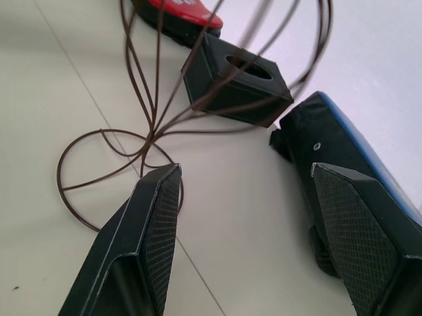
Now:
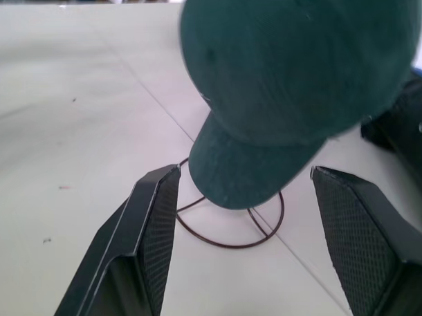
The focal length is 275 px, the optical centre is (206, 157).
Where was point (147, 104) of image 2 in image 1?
[59, 63]
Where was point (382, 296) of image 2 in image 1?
on the gripper
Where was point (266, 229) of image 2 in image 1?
hidden
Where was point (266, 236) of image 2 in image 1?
hidden
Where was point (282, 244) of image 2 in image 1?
hidden
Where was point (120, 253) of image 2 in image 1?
on the gripper
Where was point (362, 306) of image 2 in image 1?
on the gripper
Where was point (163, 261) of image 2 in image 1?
on the gripper
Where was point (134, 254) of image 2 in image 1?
on the gripper
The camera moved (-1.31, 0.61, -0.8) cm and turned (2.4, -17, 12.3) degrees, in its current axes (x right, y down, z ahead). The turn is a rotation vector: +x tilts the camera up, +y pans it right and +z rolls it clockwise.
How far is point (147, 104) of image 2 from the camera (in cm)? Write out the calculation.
In image 1: (59, 63)
Lens distortion: small
With the camera's turn undone = (59, 63) rotated by (-2.4, 17, -12.3) degrees = (139, 106)
Parallax in x = 139 - 147 = -8 px, too small to triangulate
Depth by eye: about 45.5 cm
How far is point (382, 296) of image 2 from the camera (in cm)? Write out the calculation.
In image 1: it moves with the camera, so can't triangulate
Depth by eye: about 6.0 cm
